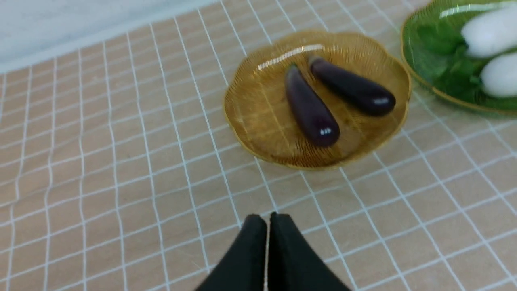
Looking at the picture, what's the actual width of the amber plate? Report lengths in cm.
24.3
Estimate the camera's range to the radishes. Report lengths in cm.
47.7
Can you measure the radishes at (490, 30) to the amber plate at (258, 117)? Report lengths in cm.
32.6
